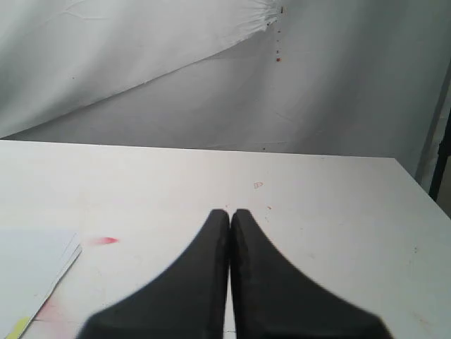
how far is the hand from the paper located at (36, 258) at the finger tips -> About 14.1 inches.
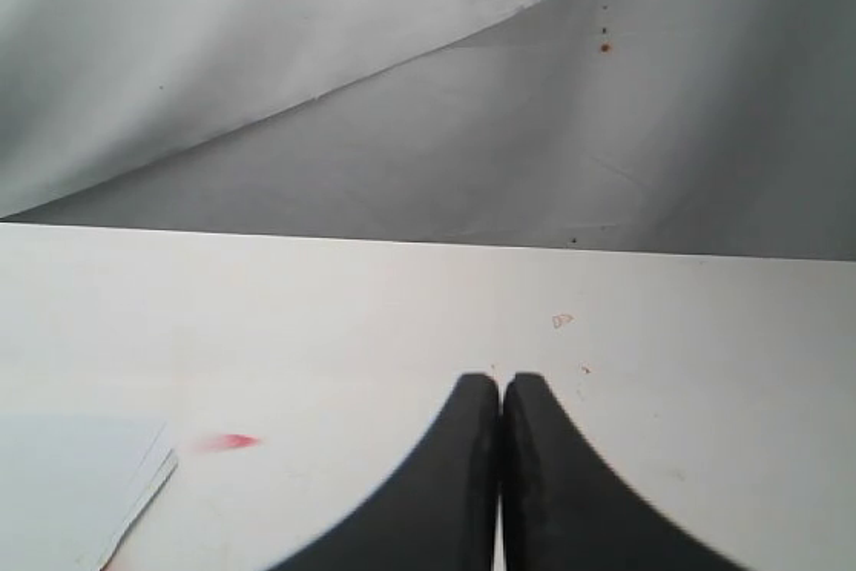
how far is the hand from the paper located at (80, 478) at the finger tips -> About 14.1 inches.
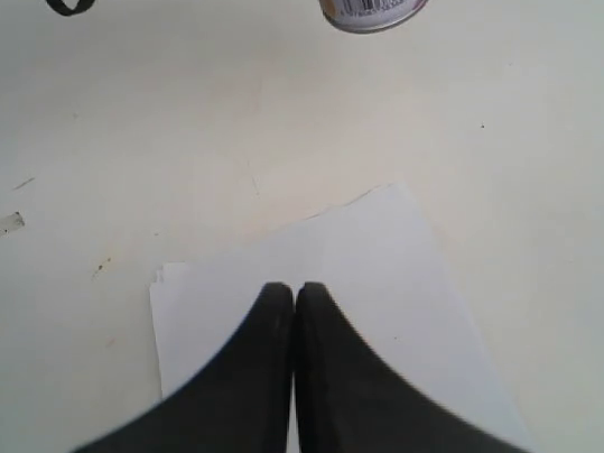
how far is the hand from the paper located at (370, 248) at the finger tips -> About 12.2 inches.
